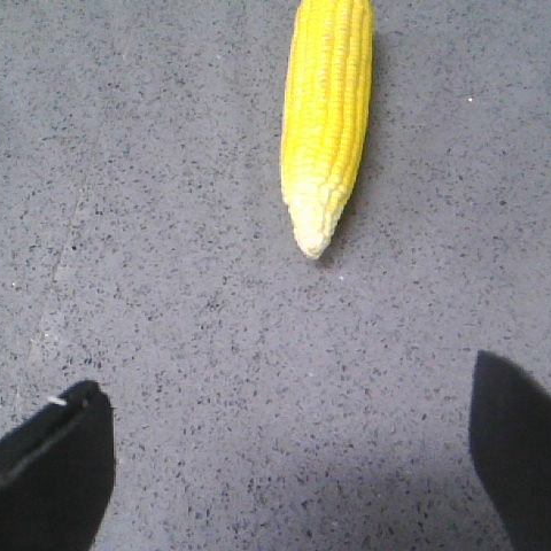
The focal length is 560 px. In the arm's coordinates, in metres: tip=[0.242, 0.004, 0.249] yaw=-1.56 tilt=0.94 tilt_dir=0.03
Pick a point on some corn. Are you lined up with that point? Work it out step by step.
Corn: at (327, 113)
Spot straight below the gripper: (309, 527)
Offset right in the image ≈ 0.018 m
Offset up in the image ≈ 0.188 m
Image right, in the arm's axes = (cos(yaw), sin(yaw)) = (cos(-1.56), sin(-1.56)) = (0.011, -1.000)
Image up, in the arm's axes = (-sin(yaw), cos(yaw)) = (1.000, 0.011)
Move = offset right × image right + offset up × image up = 0.018 × (0.011, -1.000) + 0.188 × (1.000, 0.011) = (0.188, -0.016) m
New position = tip + move = (0.242, 0.004) + (0.188, -0.016) = (0.430, -0.012) m
Distance to move = √(0.188² + (-0.016)²) = 0.189 m
Lined up (within 0.02 m)? 0.189 ≥ 0.02, so no
